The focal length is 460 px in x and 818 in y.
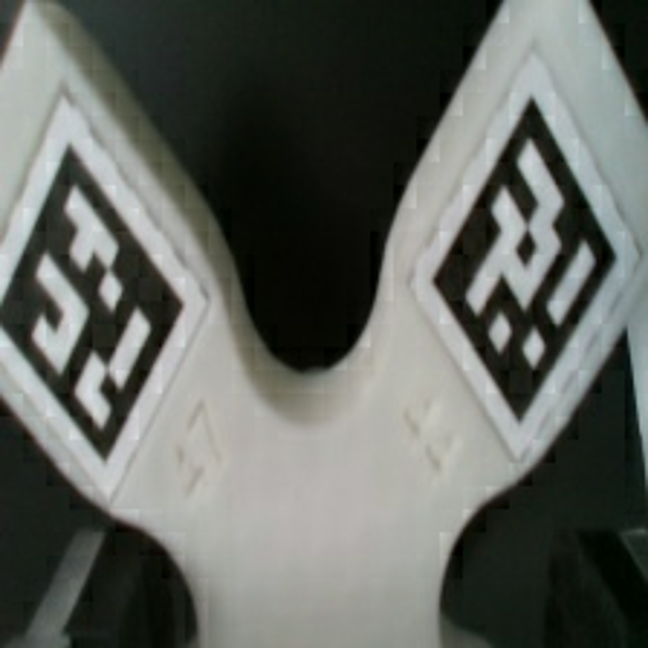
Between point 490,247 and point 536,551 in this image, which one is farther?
point 536,551

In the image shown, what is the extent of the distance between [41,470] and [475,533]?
10.9 cm

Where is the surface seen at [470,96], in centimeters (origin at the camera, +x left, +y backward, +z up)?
(-1.8, -6.0, 1.6)

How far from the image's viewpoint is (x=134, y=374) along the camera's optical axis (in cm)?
6.1

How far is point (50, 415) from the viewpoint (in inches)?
2.37

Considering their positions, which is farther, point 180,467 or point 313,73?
point 313,73

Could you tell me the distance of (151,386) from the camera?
0.06m

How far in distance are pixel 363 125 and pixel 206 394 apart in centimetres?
5.5

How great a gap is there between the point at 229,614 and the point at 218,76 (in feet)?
0.20

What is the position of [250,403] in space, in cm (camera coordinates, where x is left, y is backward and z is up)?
(1.1, -6.3, -0.7)

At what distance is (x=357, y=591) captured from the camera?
7.2cm

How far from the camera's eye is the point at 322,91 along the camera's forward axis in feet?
0.33

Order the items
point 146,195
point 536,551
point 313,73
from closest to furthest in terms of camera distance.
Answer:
point 146,195
point 313,73
point 536,551

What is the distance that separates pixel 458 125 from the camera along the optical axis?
0.06 m

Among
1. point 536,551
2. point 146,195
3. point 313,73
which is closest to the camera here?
point 146,195

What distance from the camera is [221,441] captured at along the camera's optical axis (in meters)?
0.06

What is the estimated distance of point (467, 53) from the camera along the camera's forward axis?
101 mm

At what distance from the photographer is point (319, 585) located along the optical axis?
7.1 cm

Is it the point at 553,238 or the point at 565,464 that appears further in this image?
the point at 565,464

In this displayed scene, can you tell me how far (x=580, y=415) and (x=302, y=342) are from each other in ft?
0.23

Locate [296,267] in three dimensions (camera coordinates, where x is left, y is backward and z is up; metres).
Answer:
(0.008, -0.107, 0.007)

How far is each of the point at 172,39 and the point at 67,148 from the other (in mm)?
47

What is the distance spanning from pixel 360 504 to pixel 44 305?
0.04 meters
